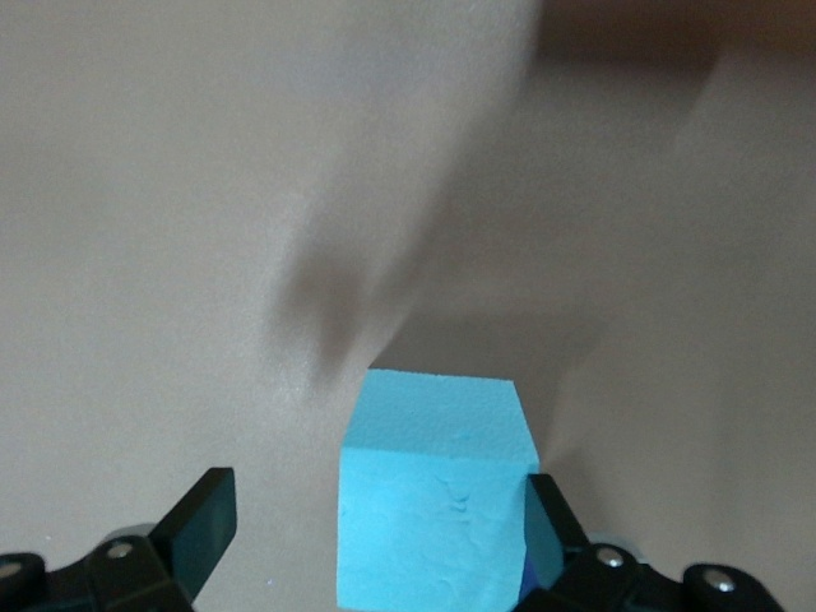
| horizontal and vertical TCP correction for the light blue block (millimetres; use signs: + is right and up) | (18, 22) |
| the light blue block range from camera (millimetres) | 141 |
